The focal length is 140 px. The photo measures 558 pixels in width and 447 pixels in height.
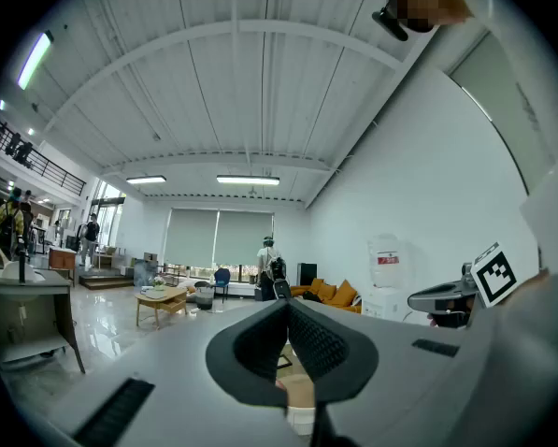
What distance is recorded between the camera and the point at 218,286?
3132 mm

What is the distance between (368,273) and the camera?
1431 millimetres

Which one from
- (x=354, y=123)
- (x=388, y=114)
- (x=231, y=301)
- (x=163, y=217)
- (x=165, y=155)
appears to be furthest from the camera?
(x=163, y=217)

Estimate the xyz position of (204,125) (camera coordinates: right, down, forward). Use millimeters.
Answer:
(-1097, -1427, 1722)

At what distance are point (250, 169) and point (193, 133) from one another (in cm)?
114.7

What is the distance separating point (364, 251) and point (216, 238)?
384.0 centimetres

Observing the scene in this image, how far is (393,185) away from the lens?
116.3 centimetres

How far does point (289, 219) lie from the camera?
4264 millimetres

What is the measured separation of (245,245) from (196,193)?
215.7 cm

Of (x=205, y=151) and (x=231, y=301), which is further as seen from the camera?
(x=231, y=301)

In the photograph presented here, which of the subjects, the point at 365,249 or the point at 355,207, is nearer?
the point at 365,249

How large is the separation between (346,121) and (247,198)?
3.251 metres

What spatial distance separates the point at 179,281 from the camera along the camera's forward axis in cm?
347.7

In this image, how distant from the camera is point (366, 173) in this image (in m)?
1.603

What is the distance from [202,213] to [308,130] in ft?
12.627

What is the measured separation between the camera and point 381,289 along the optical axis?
0.952 meters

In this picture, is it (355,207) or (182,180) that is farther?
(182,180)

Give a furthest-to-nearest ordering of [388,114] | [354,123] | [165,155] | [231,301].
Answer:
[231,301]
[165,155]
[354,123]
[388,114]

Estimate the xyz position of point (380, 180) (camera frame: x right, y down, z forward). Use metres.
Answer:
(1.142, -0.493, 1.349)

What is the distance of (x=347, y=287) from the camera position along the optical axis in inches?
67.67

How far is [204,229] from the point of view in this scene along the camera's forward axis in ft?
13.405

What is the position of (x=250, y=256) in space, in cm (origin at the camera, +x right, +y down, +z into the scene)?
(-84.5, 96.1, 400.4)

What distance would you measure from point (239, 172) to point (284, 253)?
2.463m
